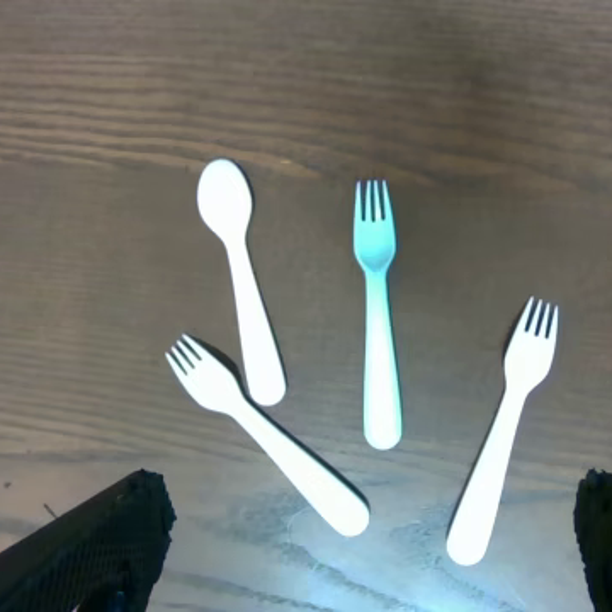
Prompt: After turning this image 90 degrees to the left, is the white fork at (529, 354) in the top or bottom half?
A: bottom
B: top
Response: B

Prompt: If a robot mixed up left and right and fetched what it thought was the left one of the white fork at (529, 354) and the mint green fork at (374, 230) in this image, which would it bring, the white fork at (529, 354) or the mint green fork at (374, 230)?
A: the mint green fork
B: the white fork
Response: B

